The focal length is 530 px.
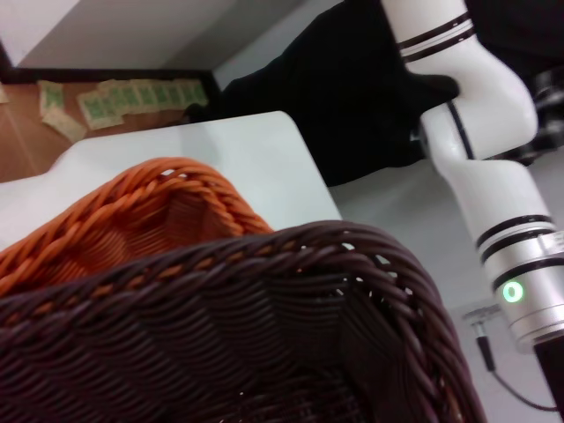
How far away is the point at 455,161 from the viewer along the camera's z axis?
47.4cm

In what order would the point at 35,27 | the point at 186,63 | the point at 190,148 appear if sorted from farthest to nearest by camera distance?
1. the point at 186,63
2. the point at 35,27
3. the point at 190,148

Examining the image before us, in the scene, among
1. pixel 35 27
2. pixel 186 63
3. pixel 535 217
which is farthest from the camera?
pixel 186 63

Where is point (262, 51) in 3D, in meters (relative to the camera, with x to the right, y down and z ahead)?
(-0.074, -0.464, 1.541)

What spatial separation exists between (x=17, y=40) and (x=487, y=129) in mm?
1024

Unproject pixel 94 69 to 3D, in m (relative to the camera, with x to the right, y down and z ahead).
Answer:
(-0.484, -0.360, 1.349)

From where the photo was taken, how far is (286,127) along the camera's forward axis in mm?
751

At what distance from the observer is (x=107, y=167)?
0.48 meters

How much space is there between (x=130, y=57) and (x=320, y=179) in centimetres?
80.9

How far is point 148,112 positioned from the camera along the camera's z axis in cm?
150.2

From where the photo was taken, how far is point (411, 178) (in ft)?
3.60

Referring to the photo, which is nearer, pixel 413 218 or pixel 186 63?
pixel 413 218

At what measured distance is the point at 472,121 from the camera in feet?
1.53

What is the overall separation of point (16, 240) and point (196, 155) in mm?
226

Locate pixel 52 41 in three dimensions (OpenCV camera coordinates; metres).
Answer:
(-0.484, -0.352, 1.108)

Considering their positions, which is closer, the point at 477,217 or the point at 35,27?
the point at 477,217

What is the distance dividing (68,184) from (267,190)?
0.27m

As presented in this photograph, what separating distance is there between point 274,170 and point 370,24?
35.8 centimetres

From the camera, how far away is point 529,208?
427mm

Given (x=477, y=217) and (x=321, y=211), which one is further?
(x=321, y=211)

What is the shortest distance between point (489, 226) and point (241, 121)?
34.6 cm

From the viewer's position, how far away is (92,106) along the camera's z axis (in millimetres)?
1355

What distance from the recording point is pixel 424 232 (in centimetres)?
112.6
